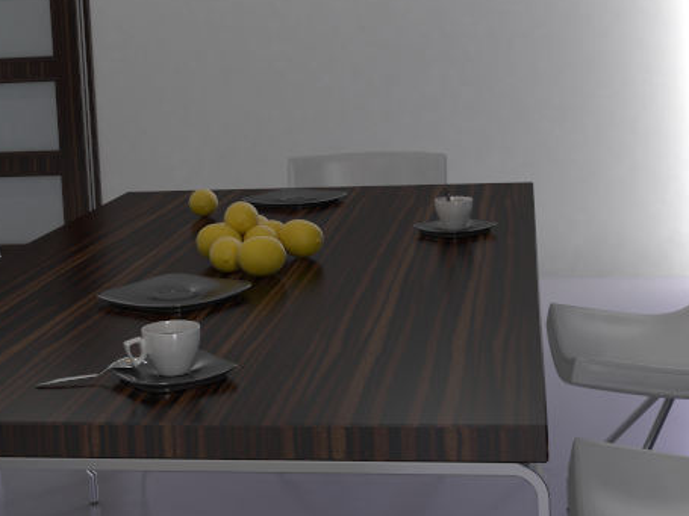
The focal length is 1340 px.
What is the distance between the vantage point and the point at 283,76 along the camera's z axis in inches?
239

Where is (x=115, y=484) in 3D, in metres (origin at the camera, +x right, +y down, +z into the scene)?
(-0.63, 0.62, 3.73)

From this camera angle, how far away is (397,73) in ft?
19.7

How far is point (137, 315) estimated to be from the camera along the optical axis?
2.26 metres

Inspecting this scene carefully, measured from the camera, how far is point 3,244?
21.2ft

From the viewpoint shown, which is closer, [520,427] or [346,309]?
[520,427]

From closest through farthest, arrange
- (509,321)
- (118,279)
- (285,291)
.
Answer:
(509,321) < (285,291) < (118,279)

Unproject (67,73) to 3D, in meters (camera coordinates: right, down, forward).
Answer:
(-1.31, -0.87, 6.23)

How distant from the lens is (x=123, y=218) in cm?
329

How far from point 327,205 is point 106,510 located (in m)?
0.99

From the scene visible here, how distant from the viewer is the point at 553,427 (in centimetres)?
407

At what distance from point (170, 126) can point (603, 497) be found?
4.29 metres

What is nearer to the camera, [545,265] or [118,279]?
[118,279]

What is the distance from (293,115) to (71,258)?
3395 millimetres

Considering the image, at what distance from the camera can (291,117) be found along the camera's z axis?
6.11 m

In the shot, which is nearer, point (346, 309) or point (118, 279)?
point (346, 309)

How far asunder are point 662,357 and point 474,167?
304 cm

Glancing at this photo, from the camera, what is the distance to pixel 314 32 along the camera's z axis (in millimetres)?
6025

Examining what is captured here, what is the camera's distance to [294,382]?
184 centimetres

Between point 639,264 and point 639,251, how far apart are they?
5cm

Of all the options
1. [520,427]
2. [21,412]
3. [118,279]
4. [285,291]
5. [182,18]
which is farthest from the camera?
[182,18]

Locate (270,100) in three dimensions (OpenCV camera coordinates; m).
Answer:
(-0.34, -0.72, 6.11)

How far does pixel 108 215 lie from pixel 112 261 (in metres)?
0.62
